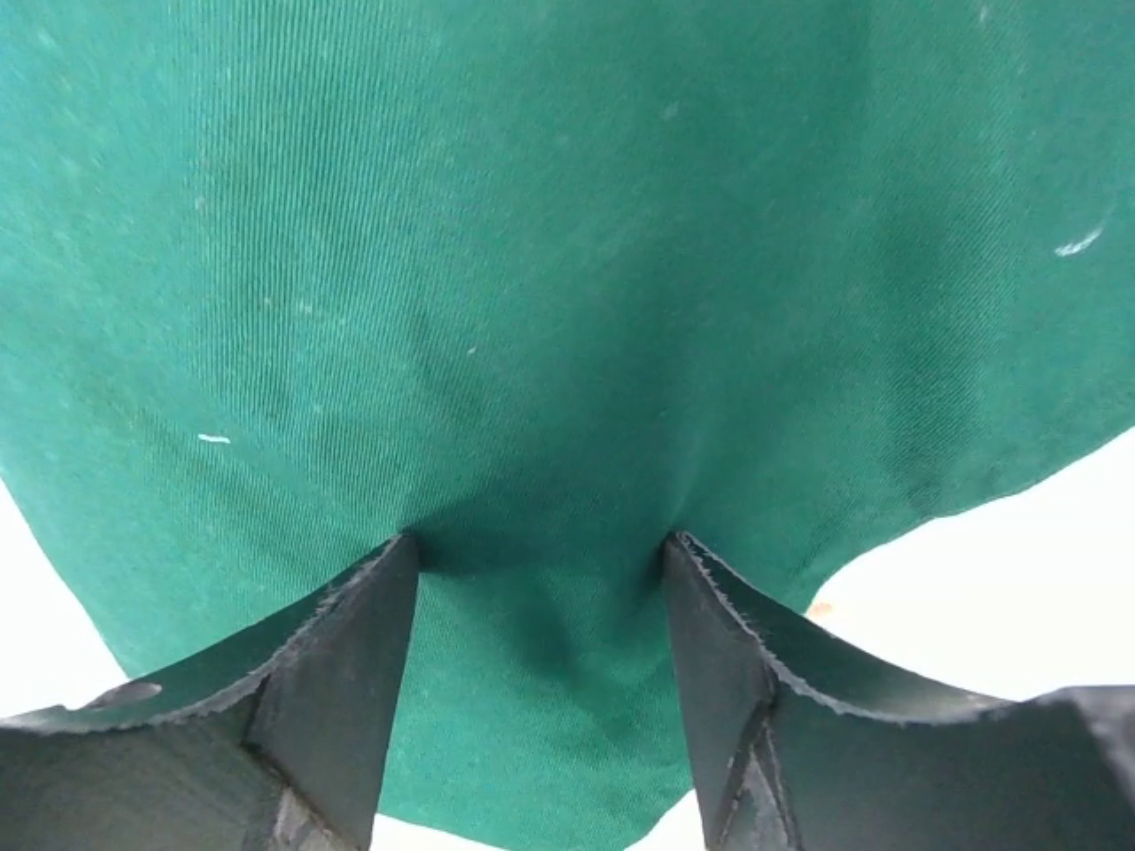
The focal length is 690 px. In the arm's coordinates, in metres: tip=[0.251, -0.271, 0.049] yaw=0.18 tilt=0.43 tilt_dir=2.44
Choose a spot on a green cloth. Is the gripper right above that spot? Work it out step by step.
Green cloth: pixel (568, 266)
Going straight down, the gripper lands at: (540, 545)
Error right in the image ≈ 0.007 m
Error up in the image ≈ 0.063 m
Image right, in the arm's axes = (cos(yaw), sin(yaw)) = (cos(0.18), sin(0.18)) = (0.984, 0.179)
Image up, in the arm's axes = (-sin(yaw), cos(yaw)) = (-0.179, 0.984)
Move = error right × image right + error up × image up = 0.007 × (0.984, 0.179) + 0.063 × (-0.179, 0.984) = (-0.004, 0.063) m
Target = tip + move = (0.251, -0.271) + (-0.004, 0.063) = (0.247, -0.208) m
Distance to move = √((-0.004)² + 0.063²) = 0.063 m
Lined up (within 0.02 m)? 0.063 ≥ 0.02, so no
